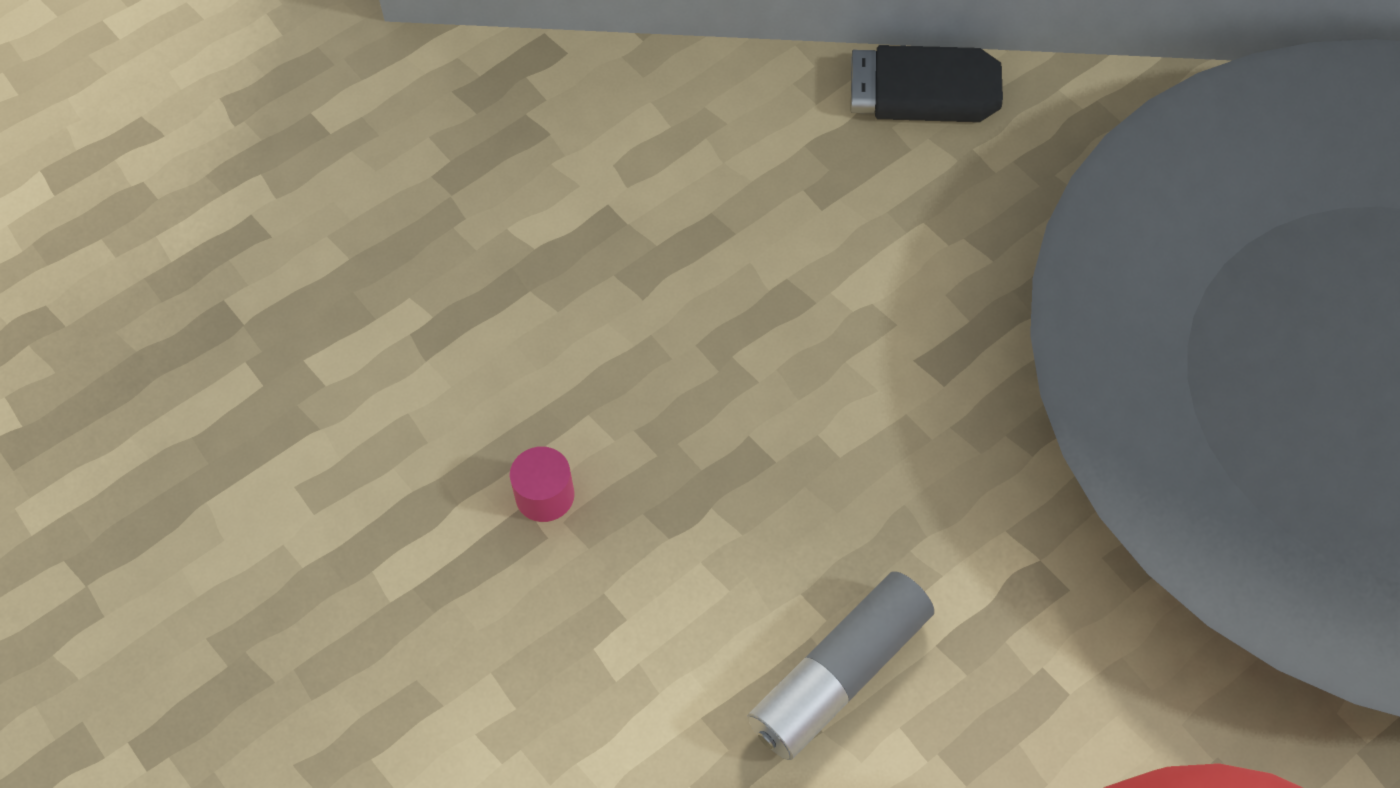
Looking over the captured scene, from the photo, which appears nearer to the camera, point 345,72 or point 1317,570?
point 1317,570

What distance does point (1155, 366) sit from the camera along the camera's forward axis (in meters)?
0.438

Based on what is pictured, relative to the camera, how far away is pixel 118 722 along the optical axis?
40.3cm

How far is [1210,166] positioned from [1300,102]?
33 mm

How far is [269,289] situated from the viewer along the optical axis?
0.465m

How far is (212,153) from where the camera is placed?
490 millimetres

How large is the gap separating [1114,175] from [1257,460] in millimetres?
84

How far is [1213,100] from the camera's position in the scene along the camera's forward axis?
1.526 ft

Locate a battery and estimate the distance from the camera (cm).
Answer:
(841,665), 39.1 cm

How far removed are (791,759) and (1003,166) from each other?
7.29 inches

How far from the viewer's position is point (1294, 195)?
0.466 m

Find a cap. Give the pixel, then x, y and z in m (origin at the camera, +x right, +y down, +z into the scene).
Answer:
(542, 484), at (-0.039, 0.022, 0.419)

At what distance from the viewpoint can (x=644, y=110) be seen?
0.494 meters

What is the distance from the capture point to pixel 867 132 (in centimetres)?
48.8

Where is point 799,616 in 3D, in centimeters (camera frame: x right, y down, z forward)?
(2.4, 5.4, 41.3)

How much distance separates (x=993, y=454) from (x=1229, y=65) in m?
0.131

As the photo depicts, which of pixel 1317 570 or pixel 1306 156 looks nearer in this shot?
pixel 1317 570

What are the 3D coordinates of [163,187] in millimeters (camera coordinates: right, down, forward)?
(-152, -59, 484)

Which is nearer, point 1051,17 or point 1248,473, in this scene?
point 1248,473
